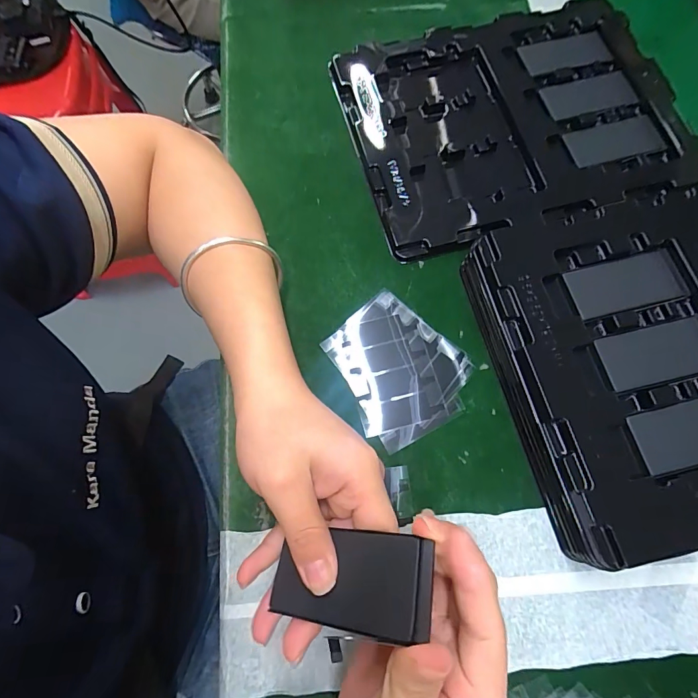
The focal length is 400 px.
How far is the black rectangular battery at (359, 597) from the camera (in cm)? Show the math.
Edge pixels: (270, 589), (433, 589)
Physical size ≈ 7.1 cm
Size in the image = 433 - 270 = 163 px
Distance = focal length * physical size / size in the image = 400 * 7.1 / 163 = 17.4 cm
